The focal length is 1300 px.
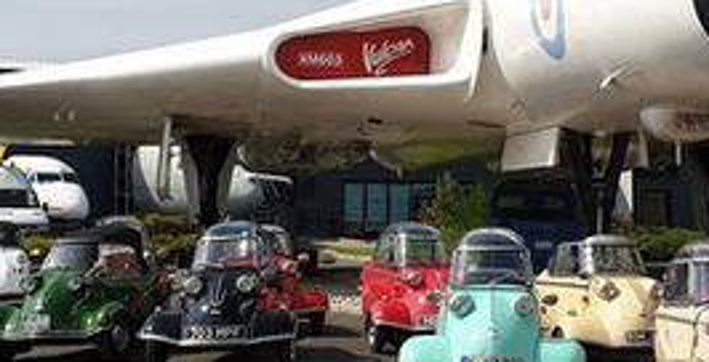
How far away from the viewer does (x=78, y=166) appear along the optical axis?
2018 inches

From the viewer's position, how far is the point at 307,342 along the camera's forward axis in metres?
15.6

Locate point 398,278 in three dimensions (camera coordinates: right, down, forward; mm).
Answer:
(488, 1072, 14505)

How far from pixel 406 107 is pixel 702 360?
9.20m

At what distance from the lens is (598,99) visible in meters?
14.2

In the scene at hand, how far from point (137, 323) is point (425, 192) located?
35.5 m

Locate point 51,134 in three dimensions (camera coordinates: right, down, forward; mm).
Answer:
(-5805, -902, 25131)

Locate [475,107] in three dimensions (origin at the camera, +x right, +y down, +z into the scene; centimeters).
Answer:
(158, -96, 1695)

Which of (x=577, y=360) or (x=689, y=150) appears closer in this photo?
(x=577, y=360)

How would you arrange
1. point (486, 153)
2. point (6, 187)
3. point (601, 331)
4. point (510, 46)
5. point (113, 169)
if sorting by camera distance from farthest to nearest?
1. point (113, 169)
2. point (6, 187)
3. point (486, 153)
4. point (510, 46)
5. point (601, 331)

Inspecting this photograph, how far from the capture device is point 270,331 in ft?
41.2

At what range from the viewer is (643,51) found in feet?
40.5

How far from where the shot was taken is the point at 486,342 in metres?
10.4

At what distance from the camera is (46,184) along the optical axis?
137 ft

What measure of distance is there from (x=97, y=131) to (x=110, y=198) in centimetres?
2696

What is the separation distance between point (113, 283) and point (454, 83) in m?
4.92

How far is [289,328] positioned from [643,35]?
14.4 feet

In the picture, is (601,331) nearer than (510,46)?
Yes

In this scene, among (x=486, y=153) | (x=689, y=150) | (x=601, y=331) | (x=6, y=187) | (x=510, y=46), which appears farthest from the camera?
(x=6, y=187)

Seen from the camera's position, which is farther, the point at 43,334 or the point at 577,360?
the point at 43,334

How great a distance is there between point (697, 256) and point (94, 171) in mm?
43168

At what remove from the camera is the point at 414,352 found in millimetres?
10467

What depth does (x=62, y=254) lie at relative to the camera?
14.9 m
